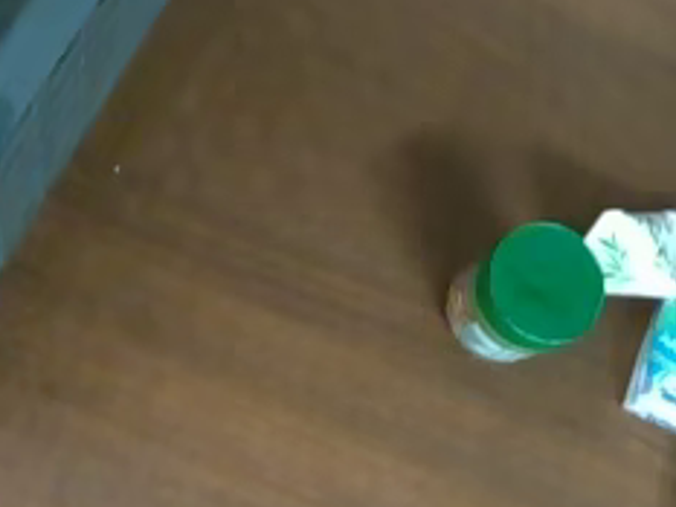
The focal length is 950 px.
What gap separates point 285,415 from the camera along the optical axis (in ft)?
1.78

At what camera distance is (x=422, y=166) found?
1.950 feet

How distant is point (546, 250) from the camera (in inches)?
19.75

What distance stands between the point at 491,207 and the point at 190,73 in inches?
8.09

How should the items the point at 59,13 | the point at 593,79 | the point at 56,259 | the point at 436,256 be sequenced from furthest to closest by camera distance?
the point at 593,79 > the point at 436,256 > the point at 56,259 > the point at 59,13

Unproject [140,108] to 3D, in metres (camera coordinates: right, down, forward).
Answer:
(-0.116, -0.087, 0.570)

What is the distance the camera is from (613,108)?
24.88 inches

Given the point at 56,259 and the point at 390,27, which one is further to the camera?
the point at 390,27

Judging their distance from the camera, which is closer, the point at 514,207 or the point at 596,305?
the point at 596,305

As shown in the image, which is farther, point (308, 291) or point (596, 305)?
point (308, 291)

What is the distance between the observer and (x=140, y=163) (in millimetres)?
562

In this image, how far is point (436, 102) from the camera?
60.8 centimetres

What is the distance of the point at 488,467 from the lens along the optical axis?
0.56m

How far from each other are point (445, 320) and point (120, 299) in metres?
0.19

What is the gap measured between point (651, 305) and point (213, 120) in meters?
0.30

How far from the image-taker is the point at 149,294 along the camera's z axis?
0.55 metres

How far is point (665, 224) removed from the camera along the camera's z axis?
58.6cm

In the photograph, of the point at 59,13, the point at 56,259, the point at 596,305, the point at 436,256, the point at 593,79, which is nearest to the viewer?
the point at 59,13

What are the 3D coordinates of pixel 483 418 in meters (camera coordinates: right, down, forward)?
(0.087, 0.097, 0.563)

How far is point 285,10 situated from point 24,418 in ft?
0.95

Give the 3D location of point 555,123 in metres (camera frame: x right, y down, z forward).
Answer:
(0.147, -0.088, 0.620)

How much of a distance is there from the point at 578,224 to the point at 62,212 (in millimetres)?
317

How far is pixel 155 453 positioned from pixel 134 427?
18 mm
